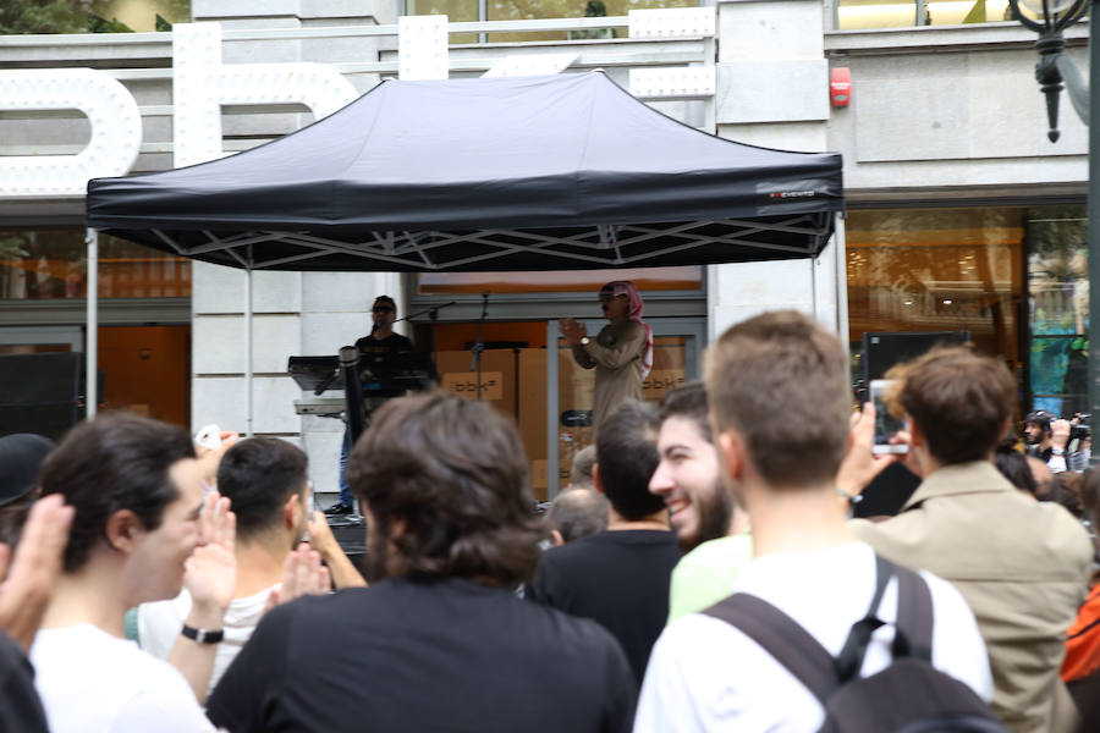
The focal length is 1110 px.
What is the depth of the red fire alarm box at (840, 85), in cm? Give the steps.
Edge pixels: (840, 66), (840, 108)
Actual size ~ 36.4 cm
Apparent size = 108 - 66 = 42 px
Distance = focal length * actual size / apparent size = 1110 * 36.4 / 42 = 962.0 cm
